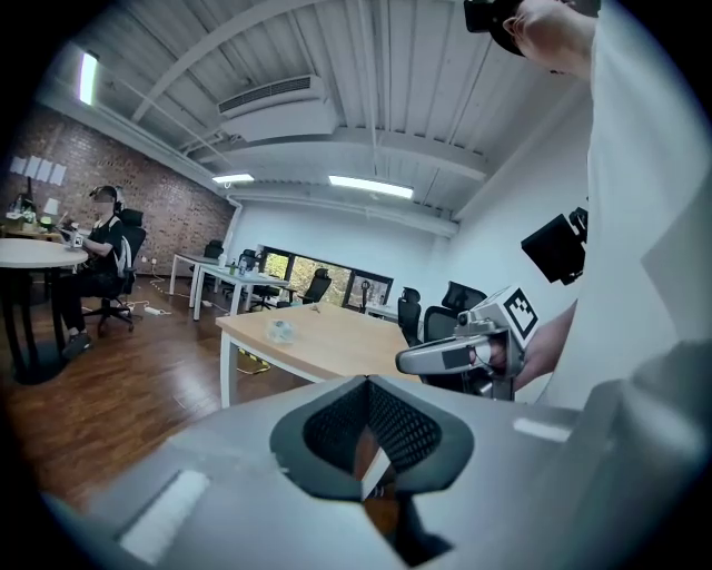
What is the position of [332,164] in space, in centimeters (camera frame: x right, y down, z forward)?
(-44.8, -204.2, 237.6)

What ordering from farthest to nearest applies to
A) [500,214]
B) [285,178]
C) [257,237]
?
1. [257,237]
2. [285,178]
3. [500,214]

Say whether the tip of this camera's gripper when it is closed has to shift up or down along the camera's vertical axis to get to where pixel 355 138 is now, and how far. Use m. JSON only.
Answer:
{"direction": "up", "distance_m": 1.798}

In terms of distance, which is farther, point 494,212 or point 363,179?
point 363,179

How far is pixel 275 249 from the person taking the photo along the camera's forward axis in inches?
142.45

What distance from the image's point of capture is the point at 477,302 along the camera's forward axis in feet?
2.807

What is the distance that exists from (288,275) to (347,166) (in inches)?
101.22

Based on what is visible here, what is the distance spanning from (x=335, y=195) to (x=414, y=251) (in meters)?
1.808

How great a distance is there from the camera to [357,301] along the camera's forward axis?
11.413ft

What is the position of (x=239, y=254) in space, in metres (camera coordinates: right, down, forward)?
(-3.013, -0.854, 3.672)

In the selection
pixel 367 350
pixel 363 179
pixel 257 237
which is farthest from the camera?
pixel 257 237

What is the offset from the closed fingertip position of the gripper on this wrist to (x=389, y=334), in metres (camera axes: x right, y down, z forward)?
(0.195, 0.254, 0.971)

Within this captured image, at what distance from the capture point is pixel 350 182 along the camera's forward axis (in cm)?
194.4

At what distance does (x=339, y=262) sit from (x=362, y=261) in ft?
1.494

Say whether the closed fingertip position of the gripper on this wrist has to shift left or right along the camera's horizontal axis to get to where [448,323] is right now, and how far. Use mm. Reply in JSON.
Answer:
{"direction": "right", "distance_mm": 462}

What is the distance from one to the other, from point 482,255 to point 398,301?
1094 millimetres

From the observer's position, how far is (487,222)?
1.526 metres

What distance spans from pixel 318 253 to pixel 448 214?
2669 mm

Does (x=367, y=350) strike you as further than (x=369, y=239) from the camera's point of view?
No

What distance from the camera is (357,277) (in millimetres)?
3441

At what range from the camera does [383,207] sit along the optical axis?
2612 mm

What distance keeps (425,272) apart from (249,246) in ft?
13.284

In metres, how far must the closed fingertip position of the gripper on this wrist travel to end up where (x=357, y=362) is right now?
0.504

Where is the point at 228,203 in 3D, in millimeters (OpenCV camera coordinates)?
(-3360, -2191, 3404)

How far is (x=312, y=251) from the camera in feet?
11.289

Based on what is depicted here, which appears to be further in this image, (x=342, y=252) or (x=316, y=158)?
(x=342, y=252)

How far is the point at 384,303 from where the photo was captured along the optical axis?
3294mm
